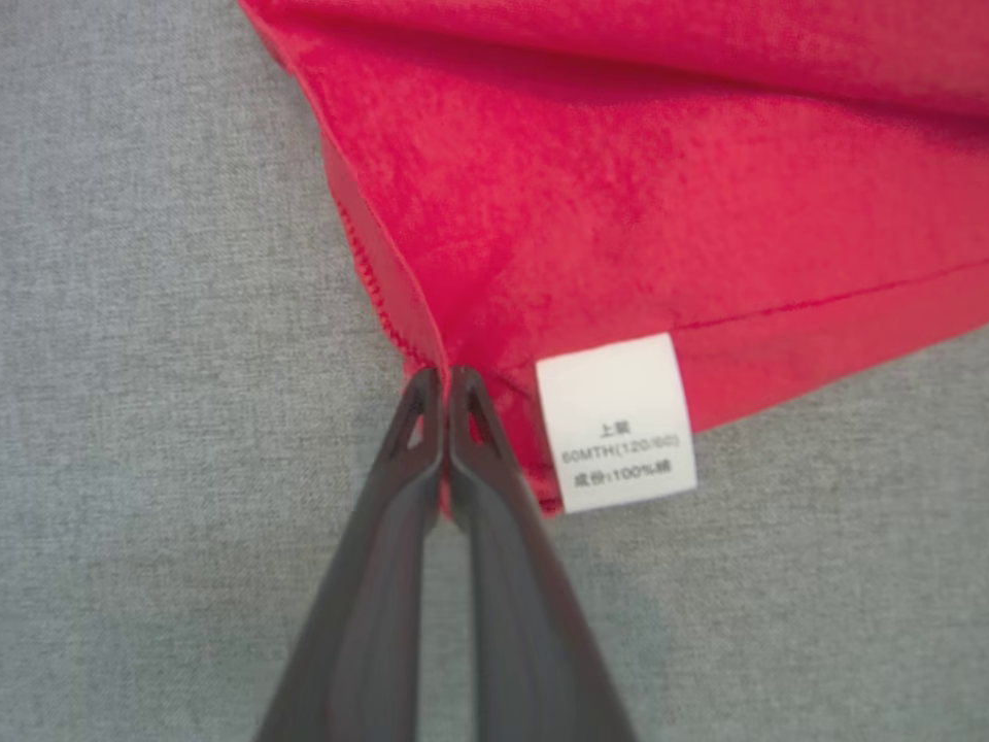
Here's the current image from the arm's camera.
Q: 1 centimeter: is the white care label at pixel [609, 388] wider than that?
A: yes
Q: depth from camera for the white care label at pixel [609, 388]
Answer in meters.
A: 0.096 meters
